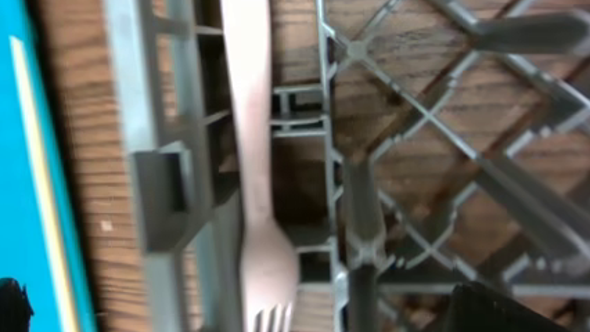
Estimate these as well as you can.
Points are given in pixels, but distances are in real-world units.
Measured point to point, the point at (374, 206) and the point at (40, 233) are 0.197 metres apart.
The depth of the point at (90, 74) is 0.216 metres.
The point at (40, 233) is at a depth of 0.240 metres.
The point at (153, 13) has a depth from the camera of 0.115 metres.
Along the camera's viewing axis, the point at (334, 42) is 0.188 metres out.
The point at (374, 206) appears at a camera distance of 0.138 metres.
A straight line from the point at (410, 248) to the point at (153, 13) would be 0.140 metres long.
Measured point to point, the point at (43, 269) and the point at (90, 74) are 0.118 metres apart.
